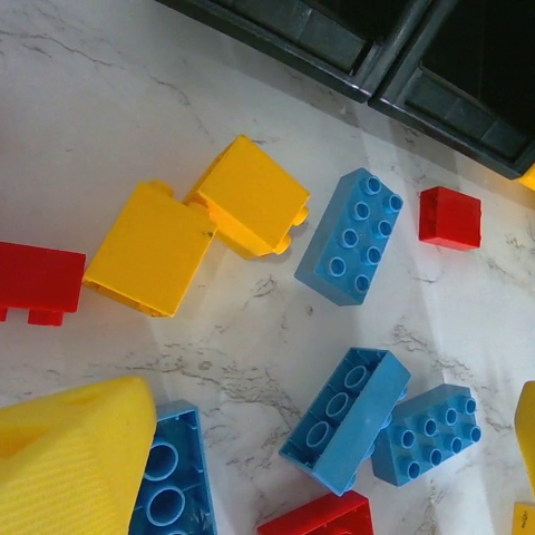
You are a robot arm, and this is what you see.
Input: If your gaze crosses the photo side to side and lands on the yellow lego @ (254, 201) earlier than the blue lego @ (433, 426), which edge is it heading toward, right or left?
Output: Right.
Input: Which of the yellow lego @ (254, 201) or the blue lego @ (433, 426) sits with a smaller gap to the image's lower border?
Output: The blue lego.
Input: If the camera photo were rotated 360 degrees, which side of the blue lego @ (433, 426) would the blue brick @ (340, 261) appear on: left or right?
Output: Left.
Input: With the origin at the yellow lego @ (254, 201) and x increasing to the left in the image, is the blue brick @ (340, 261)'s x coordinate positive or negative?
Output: Negative.
